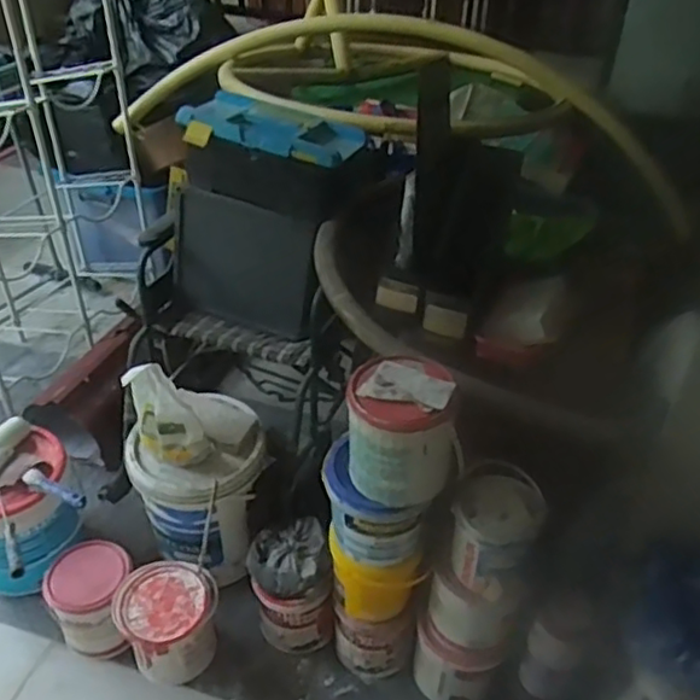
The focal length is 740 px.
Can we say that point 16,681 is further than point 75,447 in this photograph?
No

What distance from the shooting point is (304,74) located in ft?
7.53

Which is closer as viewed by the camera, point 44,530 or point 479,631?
point 479,631

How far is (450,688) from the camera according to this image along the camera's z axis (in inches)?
59.64

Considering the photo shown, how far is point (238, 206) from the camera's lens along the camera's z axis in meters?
1.72

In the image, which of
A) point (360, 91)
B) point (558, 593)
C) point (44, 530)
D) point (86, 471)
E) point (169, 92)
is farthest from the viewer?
point (360, 91)

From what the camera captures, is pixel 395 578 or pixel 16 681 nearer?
pixel 395 578

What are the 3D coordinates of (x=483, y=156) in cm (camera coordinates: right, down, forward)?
(26.0, -37.7, 143.6)

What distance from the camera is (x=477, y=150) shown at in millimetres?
1421

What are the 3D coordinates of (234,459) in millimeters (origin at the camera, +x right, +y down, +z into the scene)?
(-252, 238, 1603)

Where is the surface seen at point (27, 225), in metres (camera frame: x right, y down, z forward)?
(-1.072, -0.415, 2.437)

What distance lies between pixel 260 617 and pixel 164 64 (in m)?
1.87

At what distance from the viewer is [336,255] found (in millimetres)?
1600

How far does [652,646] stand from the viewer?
4.128ft

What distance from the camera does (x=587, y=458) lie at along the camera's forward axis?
147.6cm

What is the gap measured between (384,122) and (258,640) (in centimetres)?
122.8

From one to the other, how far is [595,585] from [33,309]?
2015 millimetres

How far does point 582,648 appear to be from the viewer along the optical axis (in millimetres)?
1550

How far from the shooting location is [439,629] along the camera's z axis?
1457 millimetres

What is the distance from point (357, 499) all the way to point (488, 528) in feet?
0.76

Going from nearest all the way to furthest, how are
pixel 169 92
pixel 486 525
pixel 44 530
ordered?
1. pixel 486 525
2. pixel 44 530
3. pixel 169 92

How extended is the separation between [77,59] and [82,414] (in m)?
1.25

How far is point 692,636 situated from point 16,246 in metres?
2.37
